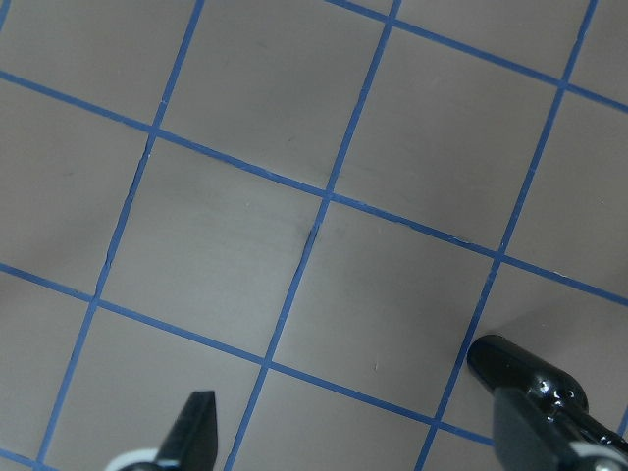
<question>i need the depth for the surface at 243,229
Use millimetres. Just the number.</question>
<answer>597</answer>
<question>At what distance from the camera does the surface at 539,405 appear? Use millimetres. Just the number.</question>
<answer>442</answer>
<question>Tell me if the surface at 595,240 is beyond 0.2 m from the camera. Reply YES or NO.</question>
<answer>YES</answer>
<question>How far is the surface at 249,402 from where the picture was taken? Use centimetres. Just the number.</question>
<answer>60.5</answer>
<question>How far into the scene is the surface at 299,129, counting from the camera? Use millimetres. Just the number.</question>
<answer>593</answer>
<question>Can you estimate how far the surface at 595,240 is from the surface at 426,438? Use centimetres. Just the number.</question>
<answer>34.5</answer>
